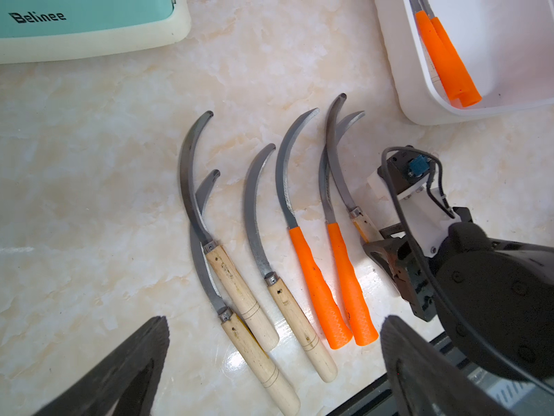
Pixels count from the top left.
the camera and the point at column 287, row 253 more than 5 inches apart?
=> Yes
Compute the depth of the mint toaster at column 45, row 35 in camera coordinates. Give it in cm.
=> 23.2 centimetres
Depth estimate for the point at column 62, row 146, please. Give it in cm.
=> 26.2 centimetres
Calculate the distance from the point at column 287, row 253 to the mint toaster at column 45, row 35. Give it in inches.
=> 13.8 inches
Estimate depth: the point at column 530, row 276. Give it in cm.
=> 11.1 centimetres
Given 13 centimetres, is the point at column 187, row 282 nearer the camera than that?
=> No
